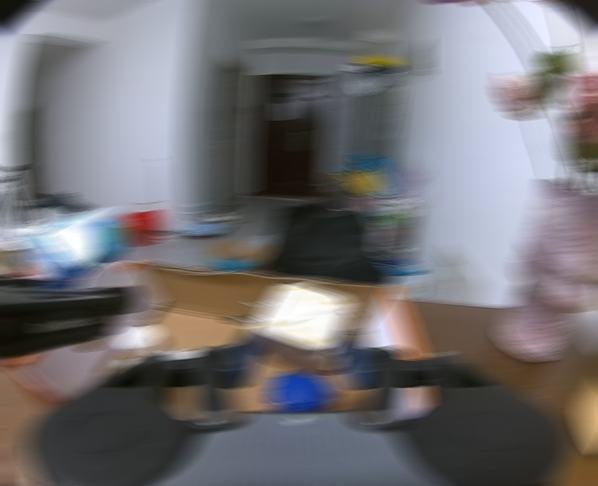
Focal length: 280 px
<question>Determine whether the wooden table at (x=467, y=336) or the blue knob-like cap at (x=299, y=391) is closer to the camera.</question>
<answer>The nearer one is the blue knob-like cap.</answer>
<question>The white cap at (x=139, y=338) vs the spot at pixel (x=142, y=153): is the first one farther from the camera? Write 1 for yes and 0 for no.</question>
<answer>0</answer>
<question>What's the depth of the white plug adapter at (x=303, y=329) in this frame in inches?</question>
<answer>Depth: 5.0 inches.</answer>
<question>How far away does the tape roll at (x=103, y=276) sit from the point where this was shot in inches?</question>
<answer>It's roughly 7.0 inches from the lens.</answer>
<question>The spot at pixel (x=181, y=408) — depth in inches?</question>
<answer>That's 8.5 inches.</answer>
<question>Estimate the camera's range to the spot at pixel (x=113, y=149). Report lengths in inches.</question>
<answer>Looks like 87.8 inches.</answer>
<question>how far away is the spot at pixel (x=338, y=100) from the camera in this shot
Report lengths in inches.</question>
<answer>It's about 147.2 inches away.</answer>
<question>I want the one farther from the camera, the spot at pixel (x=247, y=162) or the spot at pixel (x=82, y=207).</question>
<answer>The spot at pixel (x=247, y=162) is the farther one.</answer>
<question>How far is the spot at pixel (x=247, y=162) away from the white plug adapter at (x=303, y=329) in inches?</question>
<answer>Estimated: 178.7 inches.</answer>
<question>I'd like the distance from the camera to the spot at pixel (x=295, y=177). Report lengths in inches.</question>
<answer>Approximately 172.5 inches.</answer>
